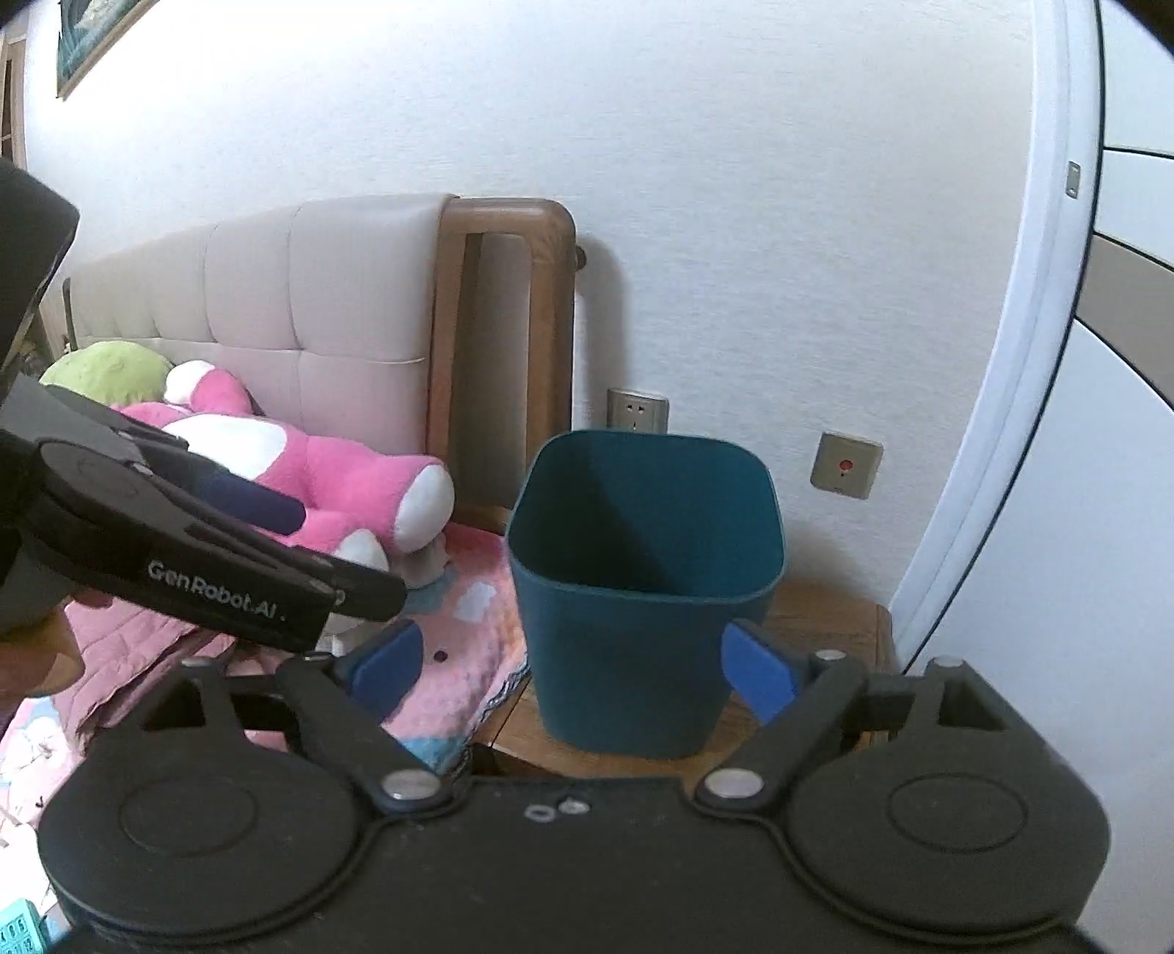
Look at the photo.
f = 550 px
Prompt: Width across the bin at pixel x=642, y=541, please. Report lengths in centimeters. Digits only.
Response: 18.4

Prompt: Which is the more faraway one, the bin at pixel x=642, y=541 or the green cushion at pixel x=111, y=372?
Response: green cushion

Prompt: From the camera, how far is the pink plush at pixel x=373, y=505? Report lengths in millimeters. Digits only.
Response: 616

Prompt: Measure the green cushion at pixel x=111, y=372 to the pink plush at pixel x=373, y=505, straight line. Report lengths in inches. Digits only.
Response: 28.6

